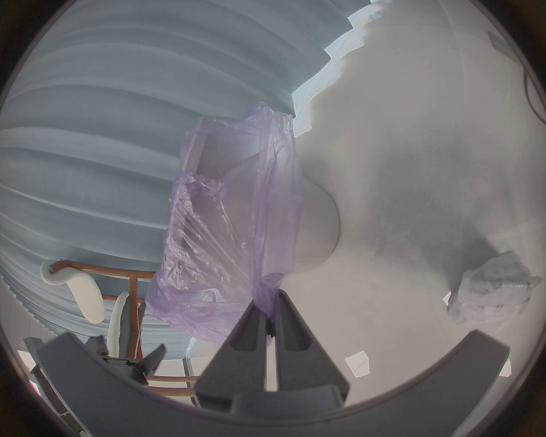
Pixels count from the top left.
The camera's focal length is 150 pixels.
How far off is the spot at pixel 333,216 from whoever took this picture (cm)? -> 24.1cm
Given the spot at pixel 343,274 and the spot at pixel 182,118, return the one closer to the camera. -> The spot at pixel 343,274
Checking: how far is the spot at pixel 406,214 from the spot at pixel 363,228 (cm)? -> 6.9cm
